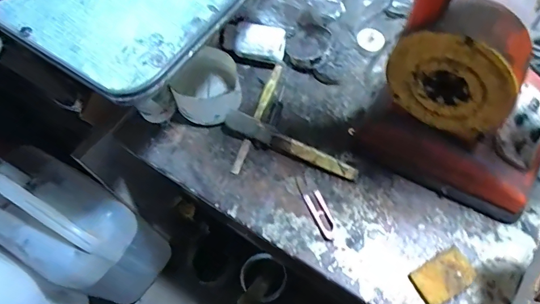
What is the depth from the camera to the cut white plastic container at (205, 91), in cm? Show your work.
Edge pixels: (181, 114), (236, 64)
True span across the view ≈ 10.4 cm
Span in pixels = √((236 − 181)² + (114 − 64)²) = 74 px
Focal length ≈ 410 px
Depth = focal length × true span ÷ span in pixels = 410 × 10.4 ÷ 74 = 57.6 cm
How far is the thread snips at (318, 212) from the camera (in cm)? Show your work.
Edge pixels: (298, 175), (333, 241)
True span across the view ≈ 9.7 cm
Span in pixels = √((333 − 298)² + (241 − 175)²) = 75 px
Depth = focal length × true span ÷ span in pixels = 410 × 9.7 ÷ 75 = 53.0 cm
